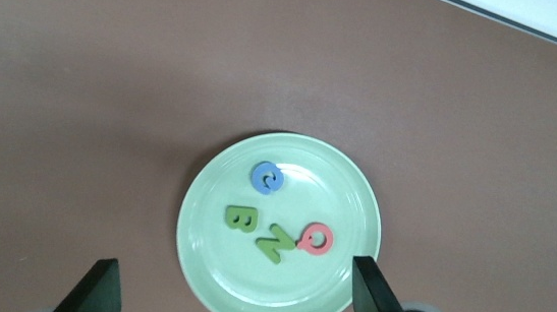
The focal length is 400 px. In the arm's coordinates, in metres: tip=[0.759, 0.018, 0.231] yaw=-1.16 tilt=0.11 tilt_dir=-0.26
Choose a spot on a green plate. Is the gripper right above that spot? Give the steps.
Green plate: pixel (267, 291)
Where the gripper would land: (232, 175)
Gap right in the image ≈ 0.032 m
Gap up in the image ≈ -0.119 m
Image right, in the arm's axes = (cos(yaw), sin(yaw)) = (cos(-1.16), sin(-1.16)) = (0.399, -0.917)
Image up, in the arm's axes = (-sin(yaw), cos(yaw)) = (0.917, 0.399)
Move = gap right × image right + gap up × image up = 0.032 × (0.399, -0.917) + (-0.119) × (0.917, 0.399) = (-0.096, -0.077) m
Goal = tip + move = (0.759, 0.018) + (-0.096, -0.077) = (0.663, -0.059) m
Distance to move = √((-0.096)² + (-0.077)²) = 0.123 m
Lined up (within 0.02 m)? 0.123 ≥ 0.02, so no
